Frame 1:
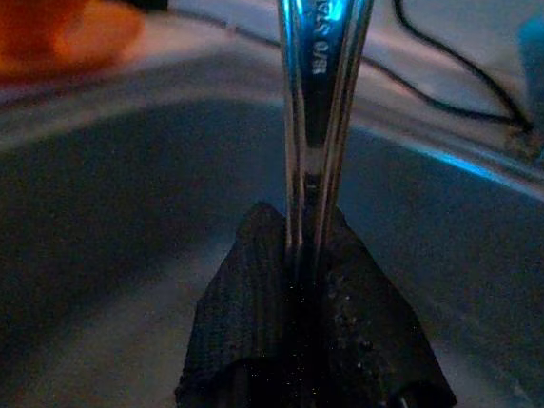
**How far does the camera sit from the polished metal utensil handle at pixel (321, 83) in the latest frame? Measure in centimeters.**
6.5

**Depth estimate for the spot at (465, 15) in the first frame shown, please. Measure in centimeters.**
28.5

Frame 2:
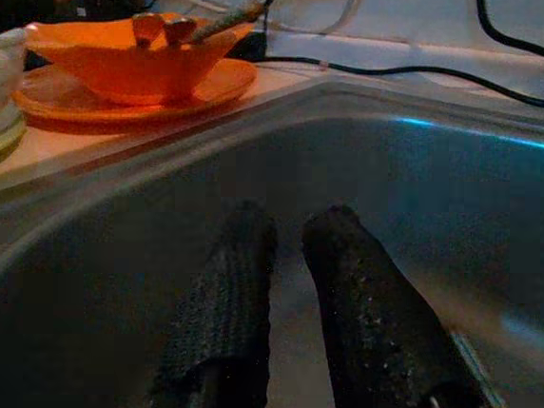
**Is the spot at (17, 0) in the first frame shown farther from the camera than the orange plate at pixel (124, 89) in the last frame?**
no

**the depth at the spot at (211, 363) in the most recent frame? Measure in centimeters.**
5.7

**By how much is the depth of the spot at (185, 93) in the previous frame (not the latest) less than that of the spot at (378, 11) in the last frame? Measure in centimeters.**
13.0

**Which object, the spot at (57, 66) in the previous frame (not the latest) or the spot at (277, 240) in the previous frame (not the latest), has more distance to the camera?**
spot at (57, 66) in the previous frame (not the latest)

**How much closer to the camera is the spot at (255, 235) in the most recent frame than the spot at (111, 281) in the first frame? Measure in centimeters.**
19.0

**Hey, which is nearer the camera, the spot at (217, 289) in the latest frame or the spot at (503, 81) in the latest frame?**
spot at (217, 289) in the latest frame

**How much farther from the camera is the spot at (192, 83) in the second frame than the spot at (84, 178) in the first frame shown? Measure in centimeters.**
10.1

